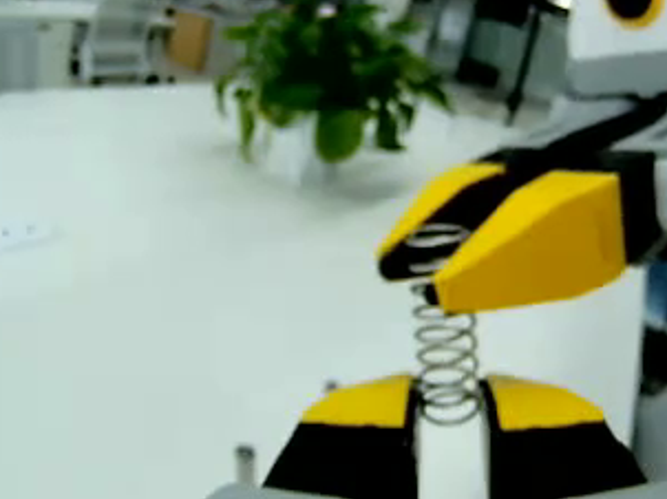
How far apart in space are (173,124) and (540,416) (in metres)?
0.926

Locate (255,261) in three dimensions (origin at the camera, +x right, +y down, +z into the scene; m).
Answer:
(-0.088, 0.015, 0.522)

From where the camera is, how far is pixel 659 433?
1.048 feet

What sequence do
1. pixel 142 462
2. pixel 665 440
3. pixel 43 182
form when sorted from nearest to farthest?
pixel 142 462 → pixel 665 440 → pixel 43 182

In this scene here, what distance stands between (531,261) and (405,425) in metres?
0.043

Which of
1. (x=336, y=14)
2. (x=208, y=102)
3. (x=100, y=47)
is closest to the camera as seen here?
(x=336, y=14)

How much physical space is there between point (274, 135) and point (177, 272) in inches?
13.27

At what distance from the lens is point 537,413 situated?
85mm

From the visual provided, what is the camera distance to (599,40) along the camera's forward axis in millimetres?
151

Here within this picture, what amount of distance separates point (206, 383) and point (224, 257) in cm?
19.1

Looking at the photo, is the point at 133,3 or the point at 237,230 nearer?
the point at 237,230

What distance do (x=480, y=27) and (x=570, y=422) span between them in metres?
5.480

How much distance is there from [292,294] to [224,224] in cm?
15.8

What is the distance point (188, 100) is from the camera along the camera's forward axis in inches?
42.37

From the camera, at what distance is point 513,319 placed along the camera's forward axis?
0.503 meters

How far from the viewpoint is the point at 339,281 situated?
51.9cm

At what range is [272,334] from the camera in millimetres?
421

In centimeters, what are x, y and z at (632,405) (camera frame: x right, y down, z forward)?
(27.8, 16.9, 37.8)

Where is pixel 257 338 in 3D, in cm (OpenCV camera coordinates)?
(-6.9, 8.0, 41.0)

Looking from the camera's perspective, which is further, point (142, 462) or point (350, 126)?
point (350, 126)

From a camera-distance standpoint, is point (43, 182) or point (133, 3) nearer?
point (43, 182)

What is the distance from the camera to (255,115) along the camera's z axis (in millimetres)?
725

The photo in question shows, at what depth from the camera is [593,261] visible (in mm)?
96
